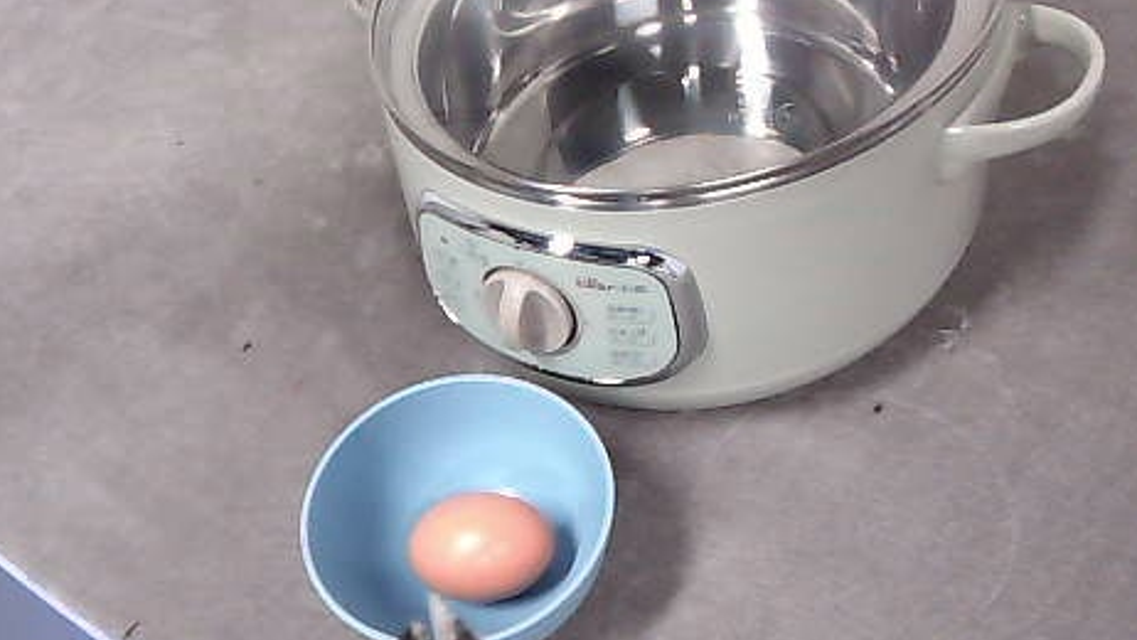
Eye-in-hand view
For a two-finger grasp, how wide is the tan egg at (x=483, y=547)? 4.2 cm
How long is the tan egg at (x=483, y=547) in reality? 5.9 cm
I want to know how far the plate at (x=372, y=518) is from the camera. 45.0 cm
